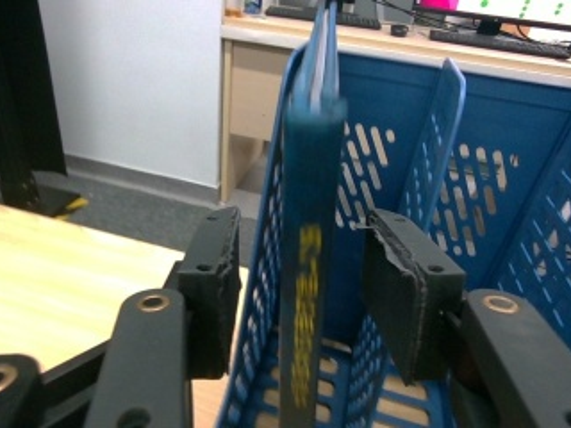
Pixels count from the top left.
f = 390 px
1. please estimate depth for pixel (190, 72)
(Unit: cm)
140 cm.
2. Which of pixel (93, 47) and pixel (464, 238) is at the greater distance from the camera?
Pixel (93, 47).
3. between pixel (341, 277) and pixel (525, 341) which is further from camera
Pixel (341, 277).
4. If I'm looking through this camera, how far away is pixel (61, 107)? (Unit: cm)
161 cm.
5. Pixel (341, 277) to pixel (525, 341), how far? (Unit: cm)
29 cm.
